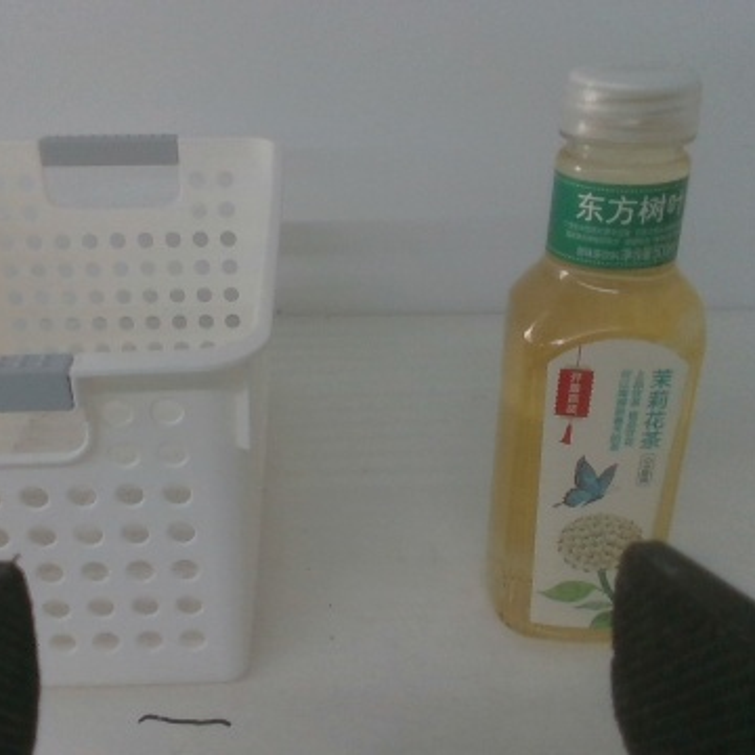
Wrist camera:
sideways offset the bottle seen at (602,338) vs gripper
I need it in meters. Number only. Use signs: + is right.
0.091
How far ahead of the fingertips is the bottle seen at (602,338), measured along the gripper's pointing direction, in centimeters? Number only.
17.5
